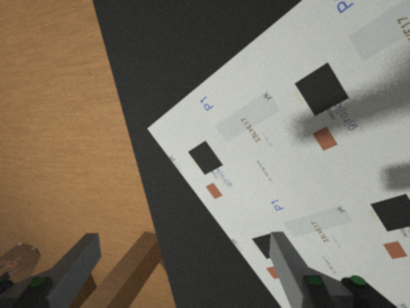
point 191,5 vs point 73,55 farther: point 73,55
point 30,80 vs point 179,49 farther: point 30,80
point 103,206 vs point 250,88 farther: point 103,206
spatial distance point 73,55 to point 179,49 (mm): 1333
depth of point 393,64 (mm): 106
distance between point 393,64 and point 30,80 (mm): 1759
